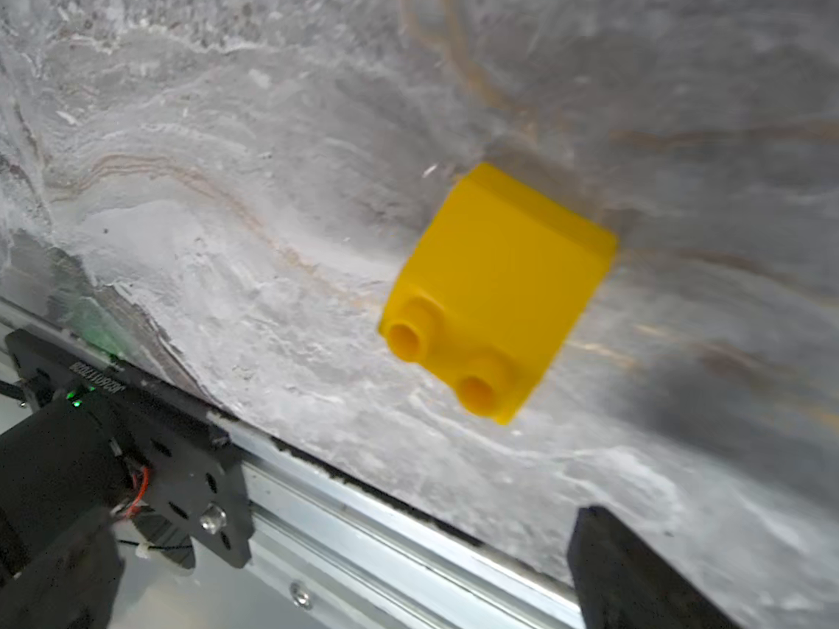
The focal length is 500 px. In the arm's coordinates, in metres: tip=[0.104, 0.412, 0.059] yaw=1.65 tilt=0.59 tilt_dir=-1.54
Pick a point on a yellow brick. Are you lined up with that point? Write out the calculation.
Yellow brick: at (496, 290)
Going straight down, the gripper lands at: (461, 385)
Error right in the picture ≈ 0.012 m
Error up in the picture ≈ 0.043 m
Picture right, in the arm's axes = (cos(yaw), sin(yaw)) = (cos(1.65), sin(1.65)) = (-0.079, 0.997)
Picture up, in the arm's axes = (-sin(yaw), cos(yaw)) = (-0.997, -0.079)
Move = error right · picture right + error up · picture up = 0.012 · (-0.079, 0.997) + 0.043 · (-0.997, -0.079) = (-0.044, 0.009) m
Goal = tip + move = (0.104, 0.412) + (-0.044, 0.009) = (0.060, 0.421) m
Distance to move = √((-0.044)² + 0.009²) = 0.045 m
Lined up (within 0.02 m)? 0.045 ≥ 0.02, so no
